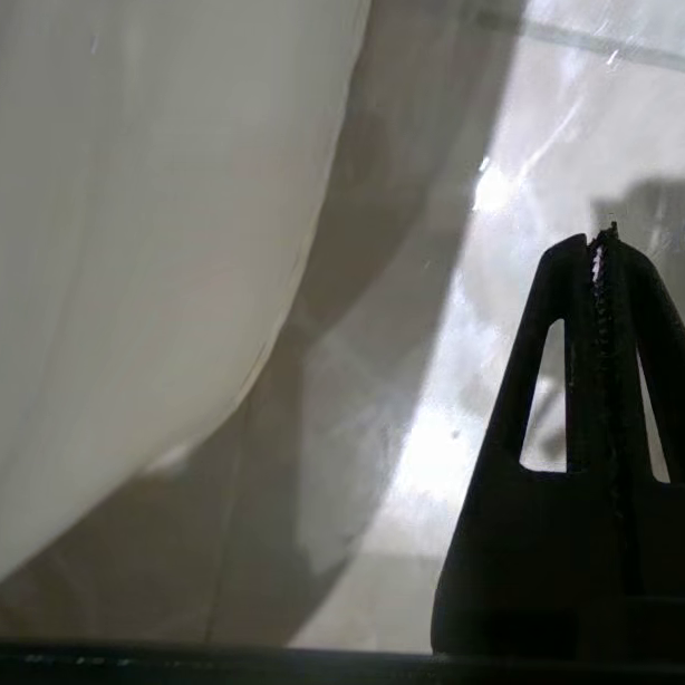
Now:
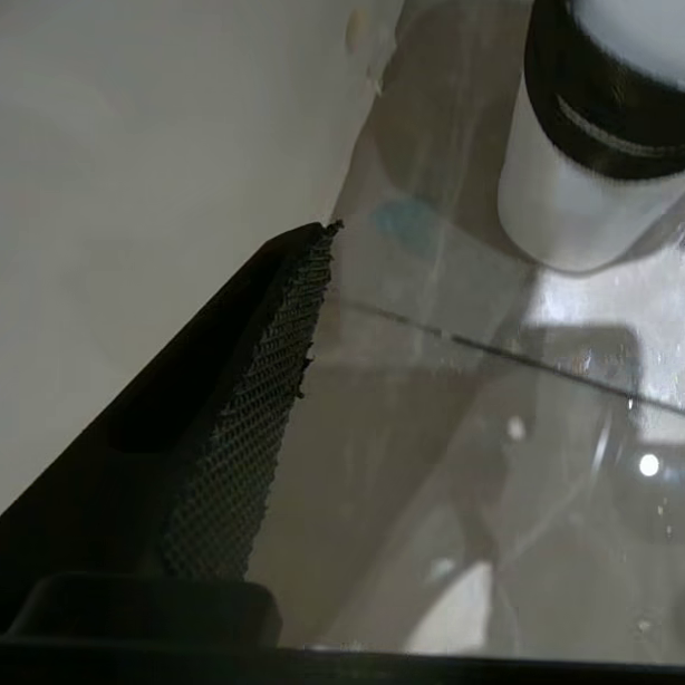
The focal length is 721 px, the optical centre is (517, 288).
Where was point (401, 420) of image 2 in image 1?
[453, 73]
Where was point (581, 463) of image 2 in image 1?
[576, 92]
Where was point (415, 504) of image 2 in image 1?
[468, 128]
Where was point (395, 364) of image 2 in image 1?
[445, 35]
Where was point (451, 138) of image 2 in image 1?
out of view
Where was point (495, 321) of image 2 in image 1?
out of view
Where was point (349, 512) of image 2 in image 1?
[427, 136]
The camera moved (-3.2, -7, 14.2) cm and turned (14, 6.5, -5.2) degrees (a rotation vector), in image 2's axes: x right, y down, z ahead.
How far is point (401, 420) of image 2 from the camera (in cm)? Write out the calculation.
Same point in image 1: (453, 73)
Lens distortion: small
Corrected for the turn = (453, 73) rotated by (-14, -6.5, 5.2) degrees = (385, 245)
Shift in y = 245 − 420 = -175 px
Pixels from centre = 245 − 288 = -43 px
Depth = (focal length × move down − pixels from centre × move ahead) / shift = (721 × (-7) − (-43) × 14.2) / (-175) = (-5047 − (-610.6)) / (-175) = -4436.4 / (-175) = 25.4 cm
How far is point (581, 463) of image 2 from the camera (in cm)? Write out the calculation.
Same point in image 1: (576, 92)
Lens distortion: small
Corrected for the turn = (576, 92) rotated by (-14, -6.5, 5.2) degrees = (502, 275)
Shift in y = 275 − 463 = -188 px
Pixels from centre = 275 − 288 = -13 px
Depth = (focal length × move down − pixels from centre × move ahead) / shift = (721 × (-7) − (-13) × 14.2) / (-188) = (-5047 − (-184.6)) / (-188) = -4862.4 / (-188) = 25.9 cm
